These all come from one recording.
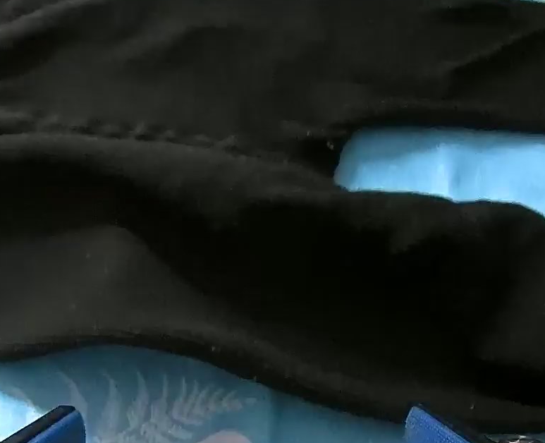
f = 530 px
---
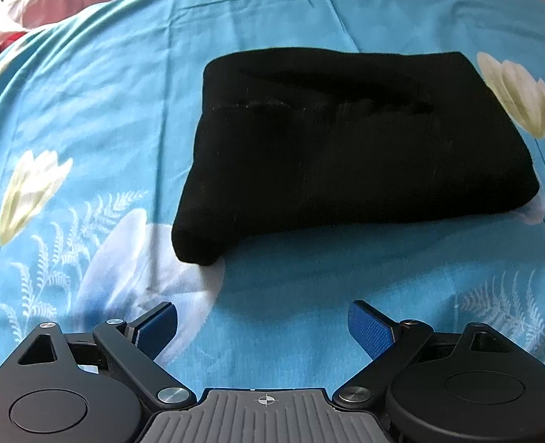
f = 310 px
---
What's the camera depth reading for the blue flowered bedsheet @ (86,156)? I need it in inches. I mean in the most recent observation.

Maybe 11.3 inches.

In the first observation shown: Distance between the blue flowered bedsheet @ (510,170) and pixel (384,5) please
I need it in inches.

Looks like 5.6 inches.

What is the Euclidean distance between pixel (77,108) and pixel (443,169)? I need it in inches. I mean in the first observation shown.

Straight line: 8.6 inches.

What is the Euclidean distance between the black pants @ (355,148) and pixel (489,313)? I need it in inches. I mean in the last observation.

That's roughly 6.2 inches.

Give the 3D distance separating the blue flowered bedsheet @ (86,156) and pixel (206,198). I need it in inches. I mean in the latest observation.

Estimated: 7.7 inches.

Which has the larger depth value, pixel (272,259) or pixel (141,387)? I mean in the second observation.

Pixel (272,259) sits farther back.

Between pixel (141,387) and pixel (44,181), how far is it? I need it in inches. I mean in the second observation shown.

About 12.8 inches apart.

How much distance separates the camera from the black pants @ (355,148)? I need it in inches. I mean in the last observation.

Depth: 7.9 inches.

